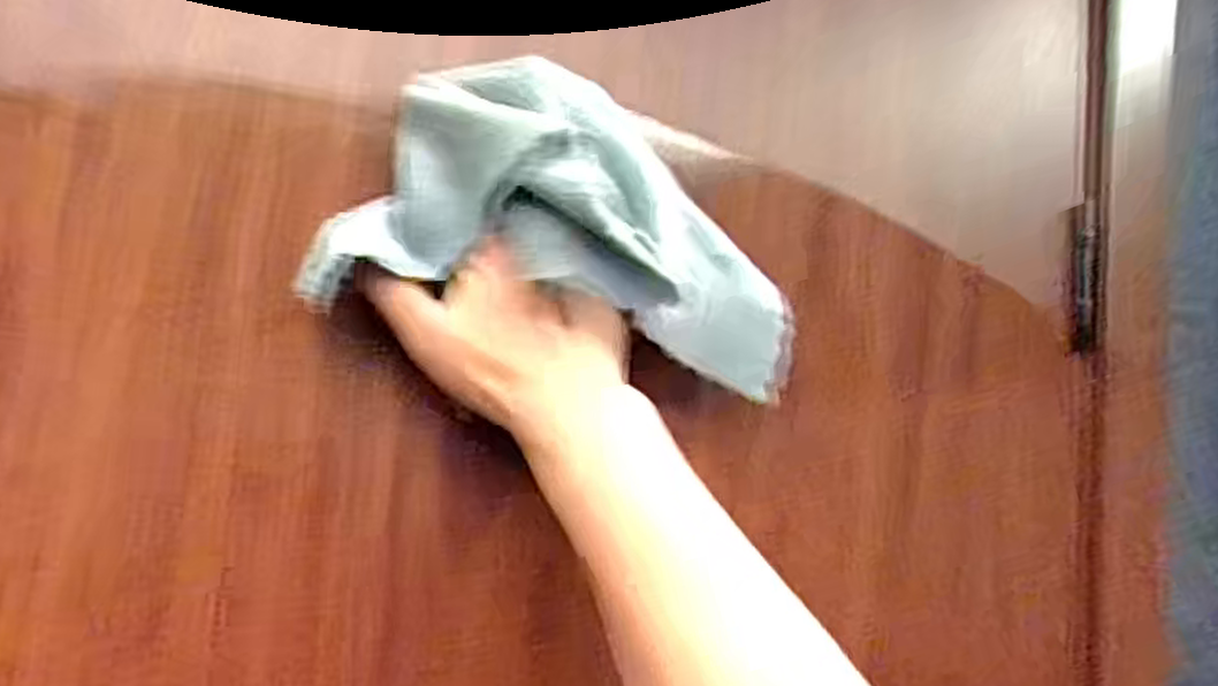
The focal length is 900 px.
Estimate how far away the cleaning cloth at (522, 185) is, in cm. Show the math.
Edges: (315, 234), (794, 337)
True size ≈ 23.4 cm
Size in the image = √((794 − 315)² + (337 − 234)²) = 490 px
Depth = focal length × true size ÷ size in the image = 900 × 23.4 ÷ 490 = 43.0 cm
